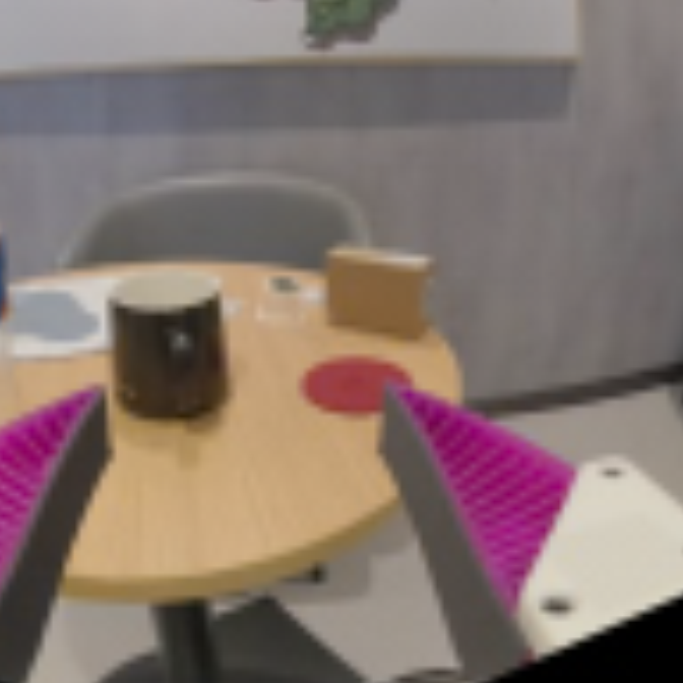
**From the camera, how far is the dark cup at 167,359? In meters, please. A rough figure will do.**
0.4 m

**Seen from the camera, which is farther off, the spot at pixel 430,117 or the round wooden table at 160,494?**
The spot at pixel 430,117

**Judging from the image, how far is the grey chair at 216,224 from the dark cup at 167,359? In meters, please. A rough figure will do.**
1.0 m

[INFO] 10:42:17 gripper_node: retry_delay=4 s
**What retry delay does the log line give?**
4 s

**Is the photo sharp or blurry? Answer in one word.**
Blurry

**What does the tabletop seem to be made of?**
The tabletop seems to be made of light-coloured wood.

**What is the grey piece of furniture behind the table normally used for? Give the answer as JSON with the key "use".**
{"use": "sitting on"}

